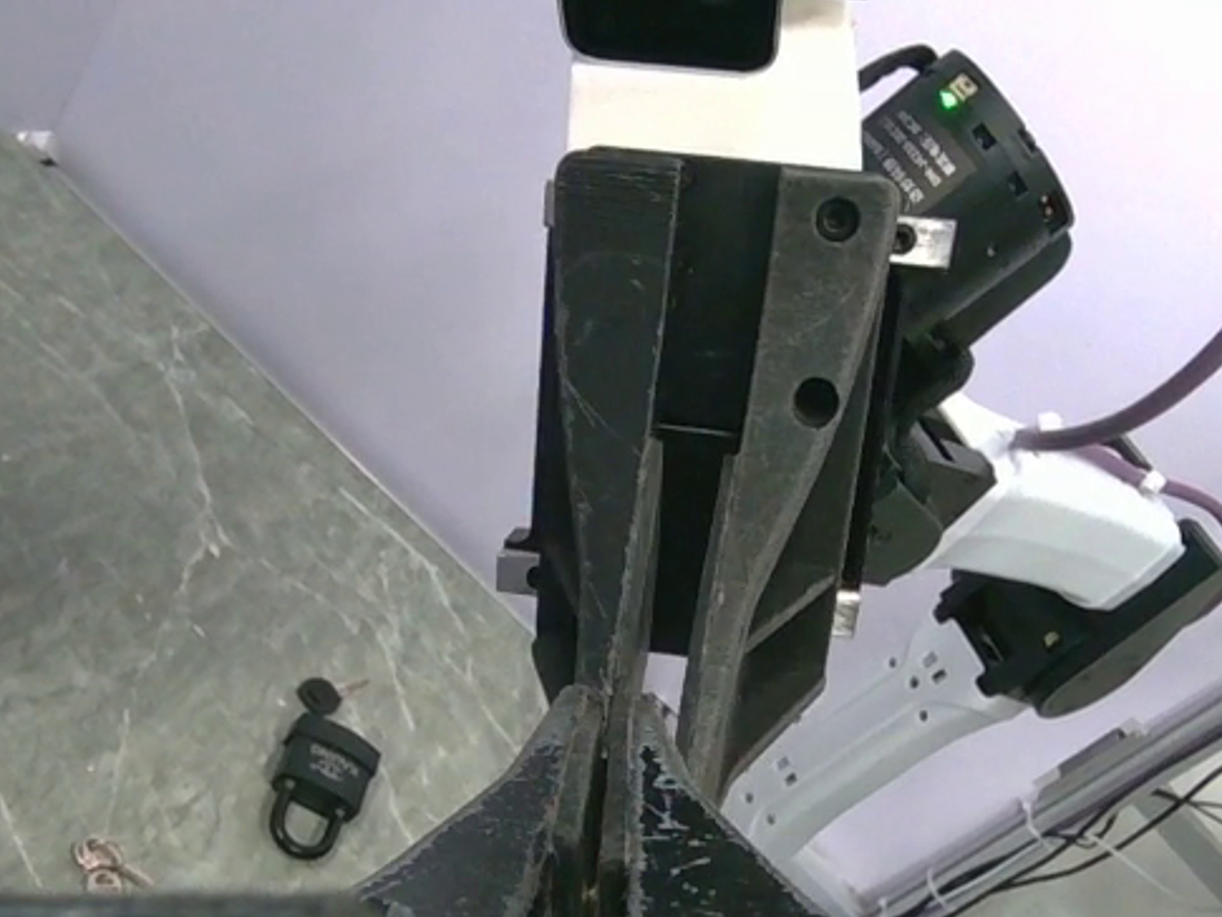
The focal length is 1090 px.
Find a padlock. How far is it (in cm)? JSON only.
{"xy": [328, 762], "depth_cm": 64.8}
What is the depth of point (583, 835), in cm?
9.3
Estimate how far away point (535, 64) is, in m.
0.804
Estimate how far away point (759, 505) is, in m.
0.183
